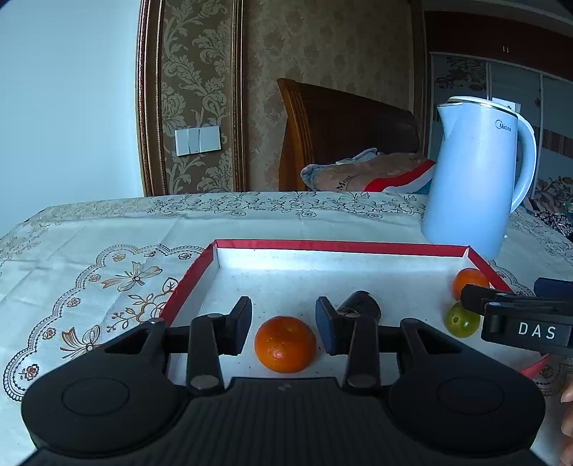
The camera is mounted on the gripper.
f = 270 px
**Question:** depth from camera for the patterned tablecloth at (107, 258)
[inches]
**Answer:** Somewhere near 12.5 inches.

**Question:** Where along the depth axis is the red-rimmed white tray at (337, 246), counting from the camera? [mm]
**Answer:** The red-rimmed white tray at (337, 246) sits about 294 millimeters away.

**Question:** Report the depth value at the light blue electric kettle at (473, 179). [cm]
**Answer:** Its depth is about 30.0 centimeters.

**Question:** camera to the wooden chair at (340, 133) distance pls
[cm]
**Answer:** About 132.2 centimeters from the camera.

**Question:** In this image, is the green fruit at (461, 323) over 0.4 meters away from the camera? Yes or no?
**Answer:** no

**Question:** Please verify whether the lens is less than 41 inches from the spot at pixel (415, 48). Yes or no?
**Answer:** no

